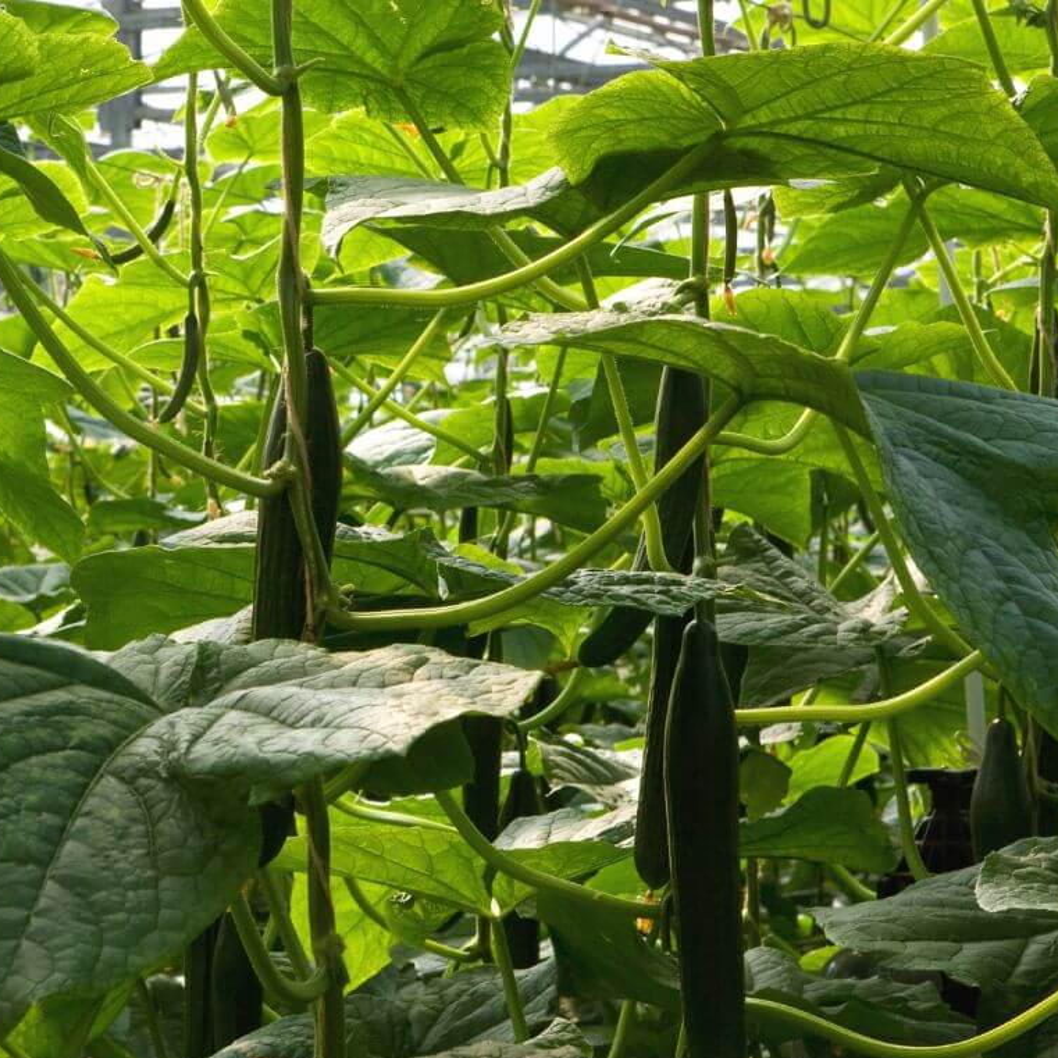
Operator: The dark green cucumber seen at column 665, row 633: how long, in meters? Reply in plain English.
Robot: It comes to about 0.31 meters.
Operator: Let me know the depth of the broad cucumber leaf seen at column 106, row 784. I need it in meters. Reply in plain English.
Robot: Its depth is about 1.21 meters.
